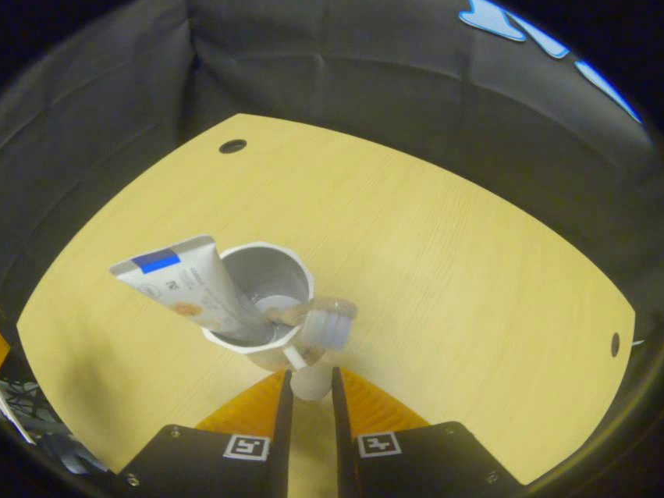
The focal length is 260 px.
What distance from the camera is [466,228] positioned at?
33.0 centimetres

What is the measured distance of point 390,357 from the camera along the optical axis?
0.762 feet

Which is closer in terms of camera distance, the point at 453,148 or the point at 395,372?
the point at 395,372

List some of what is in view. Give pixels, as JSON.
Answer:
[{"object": "cup", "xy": [264, 303]}, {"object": "handle", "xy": [310, 384]}]

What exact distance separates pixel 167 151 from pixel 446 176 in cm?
95.5

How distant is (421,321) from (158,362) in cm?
31.5

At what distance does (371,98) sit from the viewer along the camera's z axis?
1.393 ft

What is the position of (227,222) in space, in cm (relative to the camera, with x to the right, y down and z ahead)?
(-14.8, -4.6, 33.2)

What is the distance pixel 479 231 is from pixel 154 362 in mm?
483

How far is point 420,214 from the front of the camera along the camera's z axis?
13.56 inches

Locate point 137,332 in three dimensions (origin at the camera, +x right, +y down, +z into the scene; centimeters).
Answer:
(-24.9, 11.9, 23.3)

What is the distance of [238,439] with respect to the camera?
0.190 ft

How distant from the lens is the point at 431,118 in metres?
0.396

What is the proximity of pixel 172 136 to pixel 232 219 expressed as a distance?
0.723m

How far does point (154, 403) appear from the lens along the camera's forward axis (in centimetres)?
18.3

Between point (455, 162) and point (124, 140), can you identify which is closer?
point (455, 162)

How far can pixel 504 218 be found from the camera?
0.348 metres
